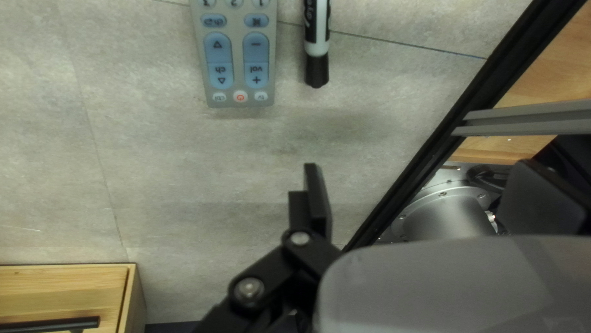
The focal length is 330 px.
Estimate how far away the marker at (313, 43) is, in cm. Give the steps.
Physical span ≈ 1.6 cm
Endpoints: (304, 44), (329, 43)
Span in pixels = √((329 − 304)² + (44 − 43)²) = 25 px
Depth = focal length × physical span ÷ span in pixels = 330 × 1.6 ÷ 25 = 21.1 cm
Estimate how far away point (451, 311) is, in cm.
6.6
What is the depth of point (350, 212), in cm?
40.8
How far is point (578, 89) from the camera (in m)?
0.293
